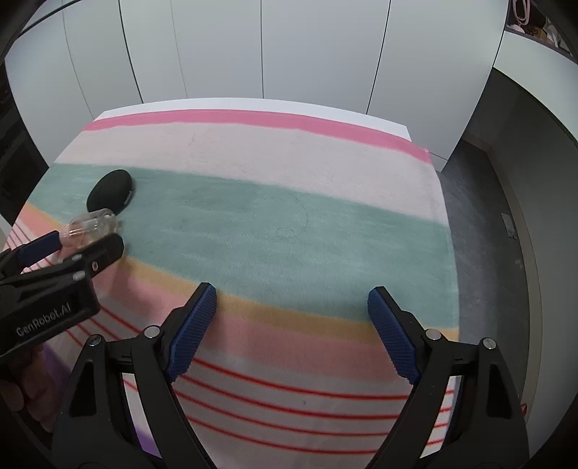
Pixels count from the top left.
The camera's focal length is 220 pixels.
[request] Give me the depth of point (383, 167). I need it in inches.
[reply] 6.9 inches.
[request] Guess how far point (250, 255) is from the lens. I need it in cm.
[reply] 12.7 centimetres.
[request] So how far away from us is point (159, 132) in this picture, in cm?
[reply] 20.2 centimetres.
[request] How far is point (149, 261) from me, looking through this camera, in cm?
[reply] 12.1 centimetres.
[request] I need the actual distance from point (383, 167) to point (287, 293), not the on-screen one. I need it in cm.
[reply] 13.4 centimetres.
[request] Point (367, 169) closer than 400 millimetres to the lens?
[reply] Yes.
